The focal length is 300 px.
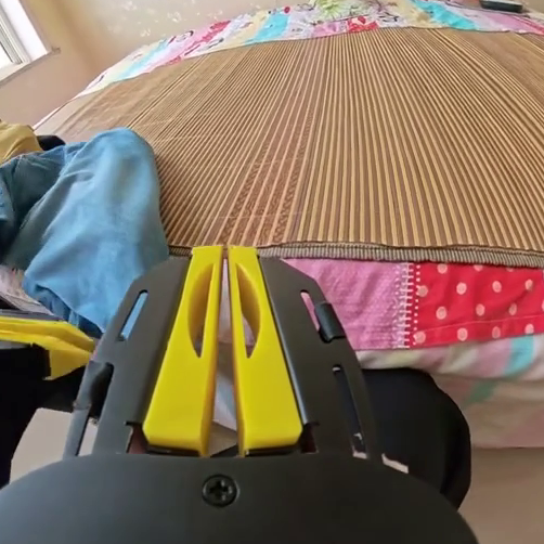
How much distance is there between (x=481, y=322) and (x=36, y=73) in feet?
7.14

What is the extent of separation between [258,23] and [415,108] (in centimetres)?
116.5

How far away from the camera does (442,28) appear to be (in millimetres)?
653

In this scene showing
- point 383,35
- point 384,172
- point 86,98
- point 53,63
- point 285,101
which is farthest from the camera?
point 53,63

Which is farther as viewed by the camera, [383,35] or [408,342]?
[383,35]

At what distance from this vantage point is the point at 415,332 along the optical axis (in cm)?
20.8

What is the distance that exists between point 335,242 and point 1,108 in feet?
6.13

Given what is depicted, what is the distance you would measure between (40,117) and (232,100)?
1573 mm

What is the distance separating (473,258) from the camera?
0.701 feet

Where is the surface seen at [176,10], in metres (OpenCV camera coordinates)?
(-0.491, -1.512, 1.292)

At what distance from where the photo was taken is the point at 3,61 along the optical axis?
1131mm

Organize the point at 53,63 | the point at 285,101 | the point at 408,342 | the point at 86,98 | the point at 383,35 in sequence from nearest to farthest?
the point at 408,342 → the point at 285,101 → the point at 383,35 → the point at 86,98 → the point at 53,63

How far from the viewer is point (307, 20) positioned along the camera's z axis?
96.0cm

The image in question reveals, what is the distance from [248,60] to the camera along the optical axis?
2.249 ft

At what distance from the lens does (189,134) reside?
17.65 inches

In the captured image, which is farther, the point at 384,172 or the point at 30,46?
the point at 30,46

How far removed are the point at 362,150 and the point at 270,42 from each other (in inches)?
29.11

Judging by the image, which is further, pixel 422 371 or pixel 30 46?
pixel 30 46

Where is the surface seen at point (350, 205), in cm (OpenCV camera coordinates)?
(7.3, -6.0, 27.3)

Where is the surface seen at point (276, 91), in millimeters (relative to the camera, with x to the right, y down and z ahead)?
(18, -326, 496)

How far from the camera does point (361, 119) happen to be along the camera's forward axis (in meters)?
0.37

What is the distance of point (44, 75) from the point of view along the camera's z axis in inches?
48.97

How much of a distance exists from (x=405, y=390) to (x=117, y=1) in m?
2.24
